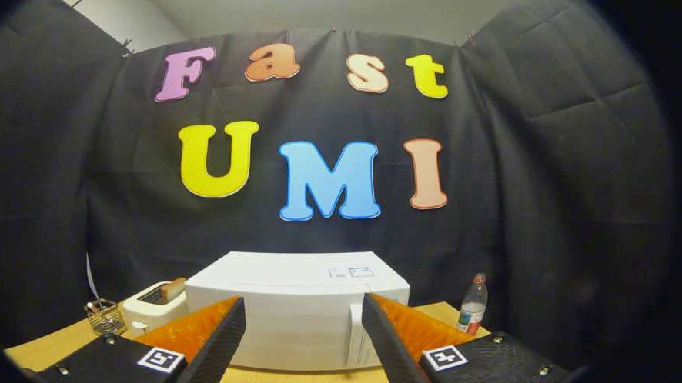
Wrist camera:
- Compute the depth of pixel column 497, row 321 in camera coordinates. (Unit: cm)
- About 67.0 cm
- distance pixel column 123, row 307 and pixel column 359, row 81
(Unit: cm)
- About 111.3 cm
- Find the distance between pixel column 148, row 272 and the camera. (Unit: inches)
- About 27.5 in
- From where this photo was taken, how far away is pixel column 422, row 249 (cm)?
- About 84.7 cm
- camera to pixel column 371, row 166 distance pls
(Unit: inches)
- About 34.3 in
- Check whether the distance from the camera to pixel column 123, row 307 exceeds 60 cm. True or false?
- False
